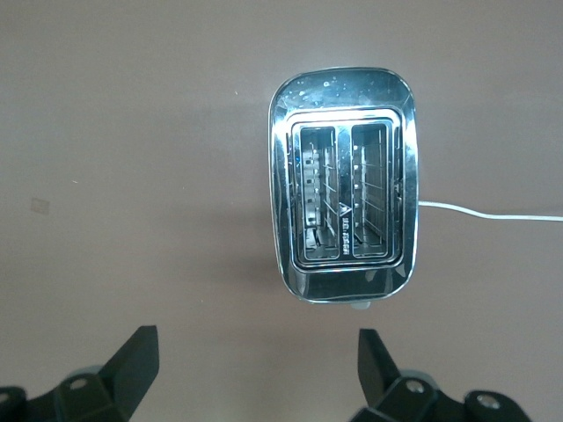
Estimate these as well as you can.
How far do you reckon the point at x=255, y=383 is from the point at x=113, y=371?
A: 6.4 in
B: 21.4 in
C: 11.7 in
B
Which is nearer to us in this shot, the point at x=467, y=180 or the point at x=113, y=371?
A: the point at x=113, y=371
B: the point at x=467, y=180
A
How far apart, point to point, are the point at x=442, y=149 and the point at x=459, y=105?
A: 5.5 in
B: 1.4 in
C: 2.7 in
C
